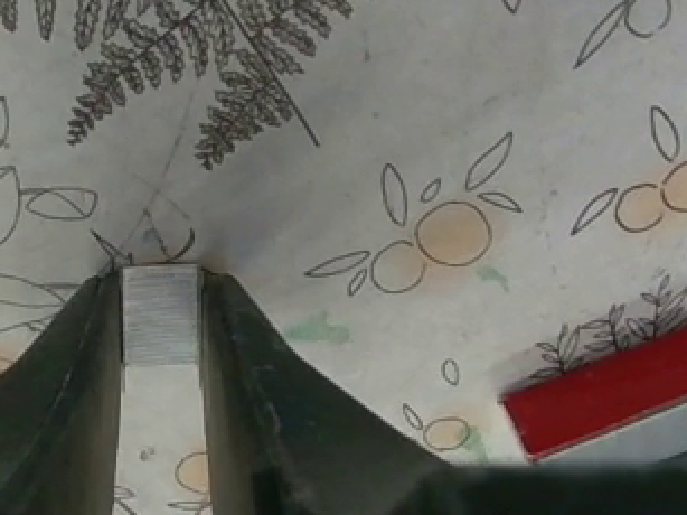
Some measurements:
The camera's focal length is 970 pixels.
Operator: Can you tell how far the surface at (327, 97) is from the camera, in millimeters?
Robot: 136 mm
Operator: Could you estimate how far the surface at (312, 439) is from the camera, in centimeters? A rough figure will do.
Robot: 8 cm
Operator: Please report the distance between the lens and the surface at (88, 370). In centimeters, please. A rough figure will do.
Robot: 10 cm
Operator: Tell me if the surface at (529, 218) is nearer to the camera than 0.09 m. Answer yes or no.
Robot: No
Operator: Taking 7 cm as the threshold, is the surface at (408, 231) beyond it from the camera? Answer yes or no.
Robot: Yes
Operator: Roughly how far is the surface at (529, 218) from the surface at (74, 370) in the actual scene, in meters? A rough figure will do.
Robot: 0.08 m
